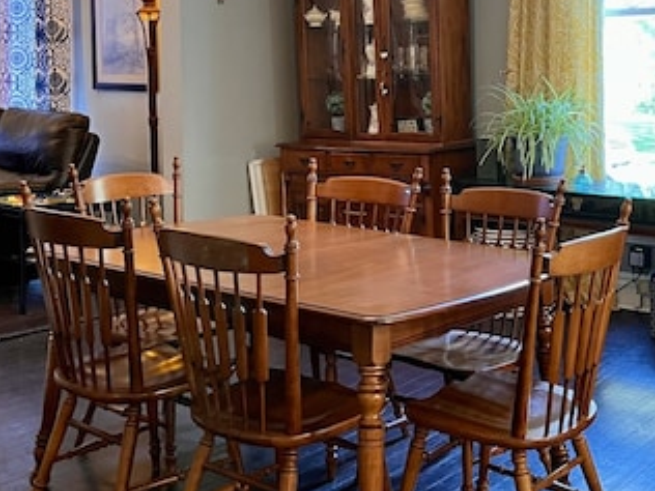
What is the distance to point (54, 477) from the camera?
336cm

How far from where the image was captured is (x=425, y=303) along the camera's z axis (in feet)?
8.05

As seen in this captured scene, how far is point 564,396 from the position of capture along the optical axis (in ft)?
8.05

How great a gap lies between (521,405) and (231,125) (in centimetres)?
372

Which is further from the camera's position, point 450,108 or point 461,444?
point 450,108

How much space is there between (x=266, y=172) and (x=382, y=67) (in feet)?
3.43

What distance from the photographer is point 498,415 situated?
2498 mm

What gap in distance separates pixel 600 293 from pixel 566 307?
10 centimetres

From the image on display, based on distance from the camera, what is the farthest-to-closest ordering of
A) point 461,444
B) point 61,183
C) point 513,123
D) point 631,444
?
1. point 61,183
2. point 513,123
3. point 631,444
4. point 461,444

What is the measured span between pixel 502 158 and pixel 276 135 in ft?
5.07

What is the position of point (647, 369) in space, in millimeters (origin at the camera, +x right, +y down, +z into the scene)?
(1357, 527, 4259)

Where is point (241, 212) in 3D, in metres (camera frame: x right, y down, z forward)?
(-0.50, -0.20, 5.97)

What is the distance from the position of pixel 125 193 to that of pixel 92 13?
132 inches

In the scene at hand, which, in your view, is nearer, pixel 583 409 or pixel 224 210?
pixel 583 409

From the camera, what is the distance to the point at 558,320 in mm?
2328

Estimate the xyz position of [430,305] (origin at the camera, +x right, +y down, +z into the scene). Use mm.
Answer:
(247, 143, 2437)

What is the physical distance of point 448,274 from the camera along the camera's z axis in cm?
278

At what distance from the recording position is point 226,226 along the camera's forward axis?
3.57 m

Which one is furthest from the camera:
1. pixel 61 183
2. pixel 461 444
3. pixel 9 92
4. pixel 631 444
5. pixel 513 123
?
pixel 9 92

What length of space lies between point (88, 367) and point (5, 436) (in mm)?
796

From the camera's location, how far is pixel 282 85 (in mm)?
6084

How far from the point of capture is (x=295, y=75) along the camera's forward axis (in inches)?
240
